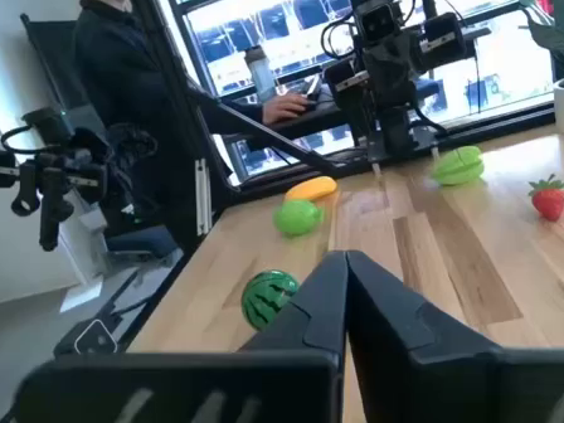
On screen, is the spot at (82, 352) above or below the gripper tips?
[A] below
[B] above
[A] below
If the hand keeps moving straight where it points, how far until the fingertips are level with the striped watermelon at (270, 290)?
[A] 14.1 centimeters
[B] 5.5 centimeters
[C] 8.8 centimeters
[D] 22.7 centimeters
[D] 22.7 centimeters
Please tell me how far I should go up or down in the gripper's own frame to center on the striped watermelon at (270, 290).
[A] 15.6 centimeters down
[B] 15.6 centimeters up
[A] 15.6 centimeters down
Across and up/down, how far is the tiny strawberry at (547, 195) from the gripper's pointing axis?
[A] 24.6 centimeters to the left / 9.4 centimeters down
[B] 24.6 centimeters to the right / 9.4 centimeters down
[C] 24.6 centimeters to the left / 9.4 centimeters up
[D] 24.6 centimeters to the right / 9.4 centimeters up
[B] 24.6 centimeters to the right / 9.4 centimeters down
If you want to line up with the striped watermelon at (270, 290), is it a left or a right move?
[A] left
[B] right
[A] left
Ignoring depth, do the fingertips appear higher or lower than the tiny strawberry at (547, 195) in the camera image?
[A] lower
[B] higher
[A] lower
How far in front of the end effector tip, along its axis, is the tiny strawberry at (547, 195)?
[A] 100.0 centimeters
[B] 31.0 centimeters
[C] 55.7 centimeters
[B] 31.0 centimeters
